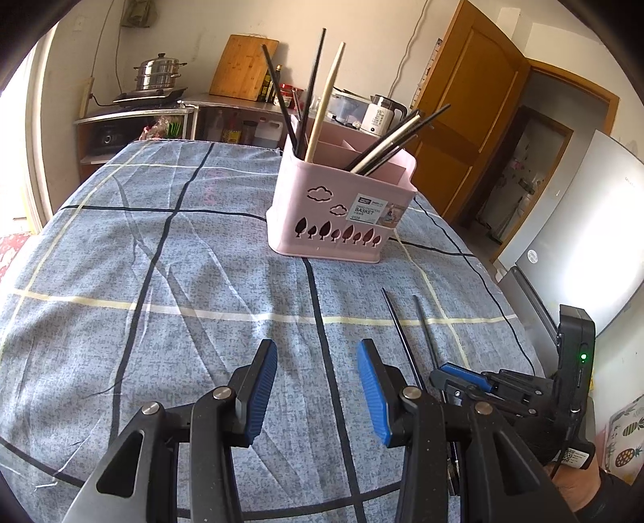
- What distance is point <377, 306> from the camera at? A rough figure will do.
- 26 centimeters
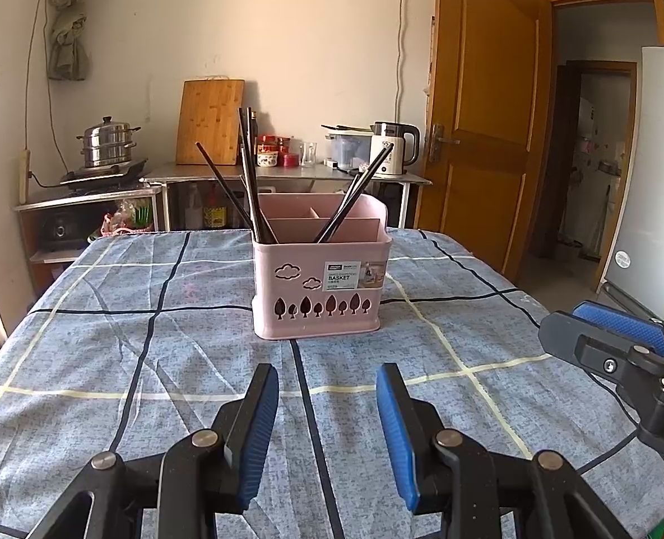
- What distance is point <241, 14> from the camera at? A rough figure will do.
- 135 centimeters
